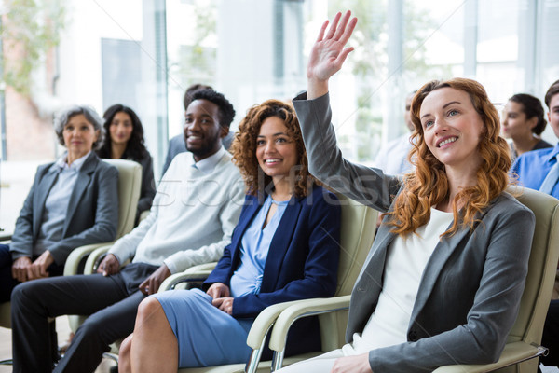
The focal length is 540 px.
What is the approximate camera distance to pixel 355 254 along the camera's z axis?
1817 millimetres

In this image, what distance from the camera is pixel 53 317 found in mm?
2264

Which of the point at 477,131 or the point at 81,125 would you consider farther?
the point at 81,125

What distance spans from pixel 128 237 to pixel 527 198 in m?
1.74

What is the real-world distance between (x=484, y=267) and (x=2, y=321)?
204 cm

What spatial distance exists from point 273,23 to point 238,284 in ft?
12.6

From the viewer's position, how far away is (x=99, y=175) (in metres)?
2.67

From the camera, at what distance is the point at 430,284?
1316 millimetres

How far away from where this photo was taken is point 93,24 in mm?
4188

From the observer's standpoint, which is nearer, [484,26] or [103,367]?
[103,367]

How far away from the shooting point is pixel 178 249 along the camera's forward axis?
2.31 metres

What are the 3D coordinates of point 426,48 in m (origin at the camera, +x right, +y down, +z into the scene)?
(1.28, -1.21, 4.74)

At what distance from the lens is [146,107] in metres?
4.48

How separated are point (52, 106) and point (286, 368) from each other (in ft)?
10.5

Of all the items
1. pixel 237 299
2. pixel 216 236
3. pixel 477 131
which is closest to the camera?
pixel 477 131

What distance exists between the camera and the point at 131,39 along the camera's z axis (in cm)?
441

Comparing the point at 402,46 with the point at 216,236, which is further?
the point at 402,46

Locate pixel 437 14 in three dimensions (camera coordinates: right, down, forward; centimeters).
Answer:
(134, -146, 463)

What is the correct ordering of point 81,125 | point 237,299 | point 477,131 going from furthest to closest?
point 81,125 > point 237,299 > point 477,131

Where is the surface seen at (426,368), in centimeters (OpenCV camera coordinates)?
(34, 42, 125)

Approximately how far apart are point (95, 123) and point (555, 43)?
11.9 feet

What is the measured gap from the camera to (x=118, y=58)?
4398 mm

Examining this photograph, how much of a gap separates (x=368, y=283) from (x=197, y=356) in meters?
0.56
